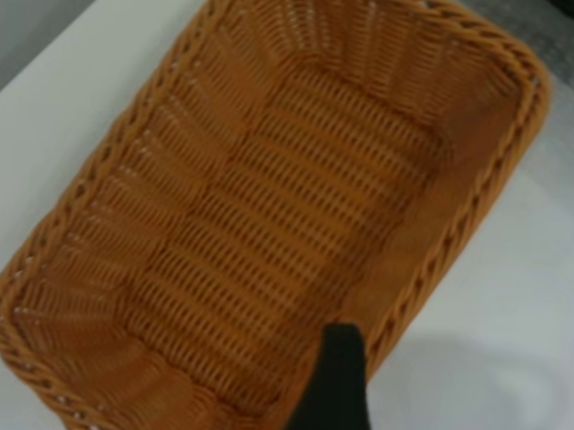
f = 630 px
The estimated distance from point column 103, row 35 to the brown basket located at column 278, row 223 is 214 mm.
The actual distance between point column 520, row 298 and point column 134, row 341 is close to 281 mm.
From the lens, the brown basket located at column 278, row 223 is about 466 mm away.
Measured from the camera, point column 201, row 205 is 476 mm away.
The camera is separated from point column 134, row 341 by 467 mm.
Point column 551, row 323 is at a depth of 436 mm.
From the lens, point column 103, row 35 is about 517 mm away.
